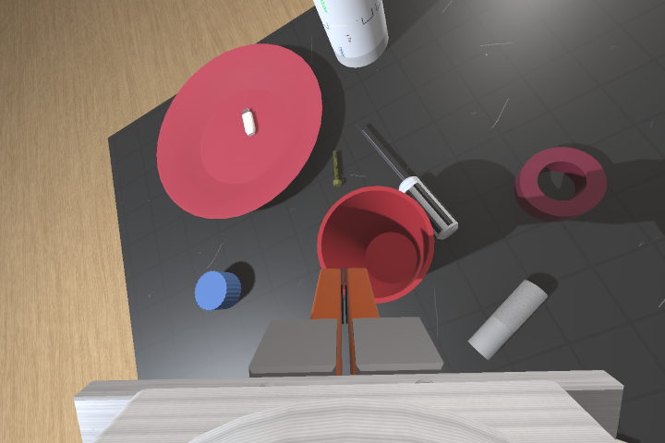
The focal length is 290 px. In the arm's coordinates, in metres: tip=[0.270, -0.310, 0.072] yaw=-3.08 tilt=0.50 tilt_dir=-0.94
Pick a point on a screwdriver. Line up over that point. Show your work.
Screwdriver: pixel (423, 197)
Spot straight below the gripper: (370, 287)
Error right in the image ≈ 0.045 m
Error up in the image ≈ 0.074 m
Image right, in the arm's axes = (cos(yaw), sin(yaw)) = (cos(-3.08), sin(-3.08)) = (-0.998, -0.062)
Image up, in the arm's axes = (-sin(yaw), cos(yaw)) = (0.062, -0.998)
Move = error right × image right + error up × image up = 0.045 × (-0.998, -0.062) + 0.074 × (0.062, -0.998) = (-0.040, -0.077) m
Goal = tip + move = (0.270, -0.310) + (-0.040, -0.077) = (0.230, -0.387) m
Length of the move = √((-0.040)² + (-0.077)²) = 0.087 m
Lined up before moving (within 0.02 m)? 0.087 ≥ 0.02, so no
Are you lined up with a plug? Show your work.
Plug: pixel (248, 122)
Spot straight below the gripper: (370, 287)
Error right in the image ≈ -0.142 m
Error up in the image ≈ 0.194 m
Image right, in the arm's axes = (cos(yaw), sin(yaw)) = (cos(-3.08), sin(-3.08)) = (-0.998, -0.062)
Image up, in the arm's axes = (-sin(yaw), cos(yaw)) = (0.062, -0.998)
Move = error right × image right + error up × image up = -0.142 × (-0.998, -0.062) + 0.194 × (0.062, -0.998) = (0.154, -0.185) m
Goal = tip + move = (0.270, -0.310) + (0.154, -0.185) = (0.424, -0.495) m
Length of the move = √(0.154² + (-0.185)²) = 0.241 m
Lined up (within 0.02 m)? 0.241 ≥ 0.02, so no
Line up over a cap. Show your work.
Cap: pixel (217, 291)
Spot straight below the gripper: (370, 287)
Error right in the image ≈ -0.158 m
Error up in the image ≈ 0.002 m
Image right, in the arm's axes = (cos(yaw), sin(yaw)) = (cos(-3.08), sin(-3.08)) = (-0.998, -0.062)
Image up, in the arm's axes = (-sin(yaw), cos(yaw)) = (0.062, -0.998)
Move = error right × image right + error up × image up = -0.158 × (-0.998, -0.062) + 0.002 × (0.062, -0.998) = (0.158, 0.008) m
Goal = tip + move = (0.270, -0.310) + (0.158, 0.008) = (0.428, -0.302) m
Length of the move = √(0.158² + 0.008²) = 0.158 m
Lined up before moving (within 0.02 m)? 0.158 ≥ 0.02, so no
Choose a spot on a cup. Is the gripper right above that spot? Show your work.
Cup: pixel (378, 240)
Spot straight below the gripper: (370, 287)
Error right in the image ≈ 0.001 m
Error up in the image ≈ 0.043 m
Image right, in the arm's axes = (cos(yaw), sin(yaw)) = (cos(-3.08), sin(-3.08)) = (-0.998, -0.062)
Image up, in the arm's axes = (-sin(yaw), cos(yaw)) = (0.062, -0.998)
Move = error right × image right + error up × image up = 0.001 × (-0.998, -0.062) + 0.043 × (0.062, -0.998) = (0.002, -0.043) m
Goal = tip + move = (0.270, -0.310) + (0.002, -0.043) = (0.272, -0.353) m
Length of the move = √(0.002² + (-0.043)²) = 0.043 m
Lined up (within 0.02 m)? 0.043 ≥ 0.02, so no
